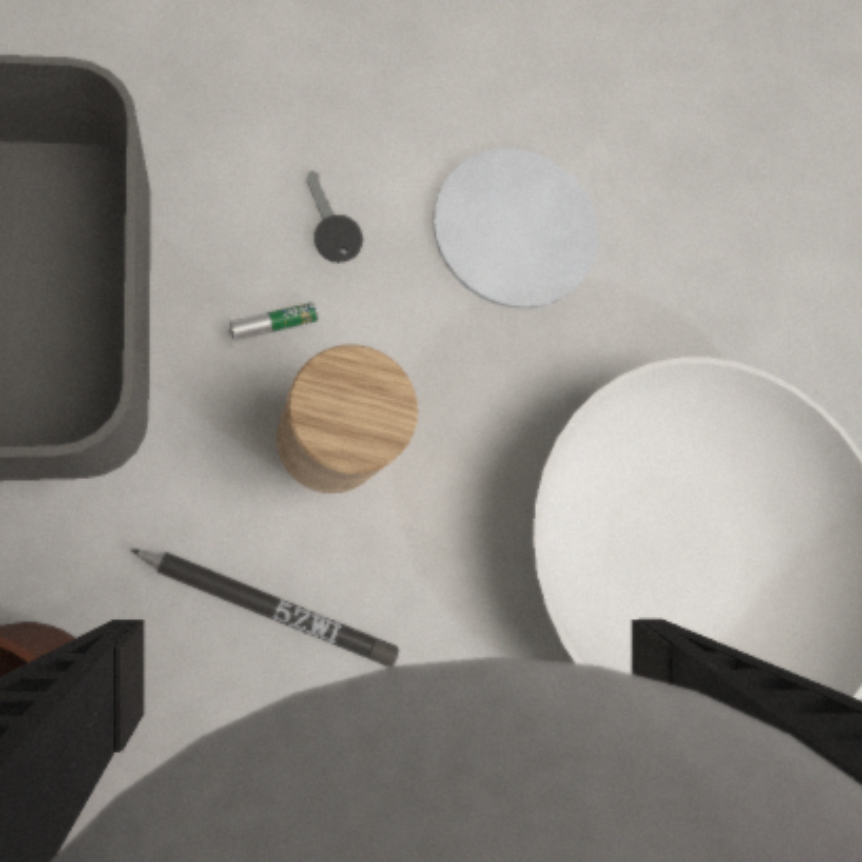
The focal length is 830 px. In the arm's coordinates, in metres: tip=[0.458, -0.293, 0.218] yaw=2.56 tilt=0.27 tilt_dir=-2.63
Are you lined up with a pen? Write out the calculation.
Pen: pixel (270, 605)
Going straight down, the gripper lands at: (292, 620)
Error right in the picture ≈ -0.009 m
Error up in the picture ≈ 0.007 m
Picture right, in the arm's axes = (cos(yaw), sin(yaw)) = (cos(2.56), sin(2.56)) = (-0.836, 0.549)
Picture up, in the arm's axes = (-sin(yaw), cos(yaw)) = (-0.549, -0.836)
Move = error right × picture right + error up × picture up = -0.009 × (-0.836, 0.549) + 0.007 × (-0.549, -0.836) = (0.004, -0.011) m
Target = tip + move = (0.458, -0.293) + (0.004, -0.011) = (0.462, -0.304) m
Length of the move = √(0.004² + (-0.011)²) = 0.012 m
Lined up (within 0.02 m)? 0.012 < 0.02, so yes
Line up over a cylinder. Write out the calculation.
Cylinder: pixel (346, 418)
Going straight down, the gripper lands at: (292, 620)
Error right in the picture ≈ 0.016 m
Error up in the picture ≈ 0.083 m
Picture right, in the arm's axes = (cos(yaw), sin(yaw)) = (cos(2.56), sin(2.56)) = (-0.836, 0.549)
Picture up, in the arm's axes = (-sin(yaw), cos(yaw)) = (-0.549, -0.836)
Move = error right × picture right + error up × picture up = 0.016 × (-0.836, 0.549) + 0.083 × (-0.549, -0.836) = (-0.059, -0.061) m
Target = tip + move = (0.458, -0.293) + (-0.059, -0.061) = (0.399, -0.354) m
Length of the move = √((-0.059)² + (-0.061)²) = 0.085 m
Lined up before moving (within 0.02 m)? 0.085 ≥ 0.02, so no
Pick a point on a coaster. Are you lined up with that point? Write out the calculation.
Coaster: pixel (515, 228)
Going straight down, the gripper lands at: (292, 620)
Error right in the picture ≈ 0.121 m
Error up in the picture ≈ 0.207 m
Picture right, in the arm's axes = (cos(yaw), sin(yaw)) = (cos(2.56), sin(2.56)) = (-0.836, 0.549)
Picture up, in the arm's axes = (-sin(yaw), cos(yaw)) = (-0.549, -0.836)
Move = error right × picture right + error up × picture up = 0.121 × (-0.836, 0.549) + 0.207 × (-0.549, -0.836) = (-0.215, -0.107) m
Target = tip + move = (0.458, -0.293) + (-0.215, -0.107) = (0.243, -0.400) m
Length of the move = √((-0.215)² + (-0.107)²) = 0.240 m
Lined up (within 0.02 m)? 0.240 ≥ 0.02, so no
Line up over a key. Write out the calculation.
Key: pixel (334, 228)
Going straight down, the gripper lands at: (292, 620)
Error right in the picture ≈ 0.021 m
Error up in the picture ≈ 0.202 m
Picture right, in the arm's axes = (cos(yaw), sin(yaw)) = (cos(2.56), sin(2.56)) = (-0.836, 0.549)
Picture up, in the arm's axes = (-sin(yaw), cos(yaw)) = (-0.549, -0.836)
Move = error right × picture right + error up × picture up = 0.021 × (-0.836, 0.549) + 0.202 × (-0.549, -0.836) = (-0.128, -0.157) m
Target = tip + move = (0.458, -0.293) + (-0.128, -0.157) = (0.330, -0.450) m
Length of the move = √((-0.128)² + (-0.157)²) = 0.203 m
Lined up before moving (within 0.02 m)? 0.203 ≥ 0.02, so no
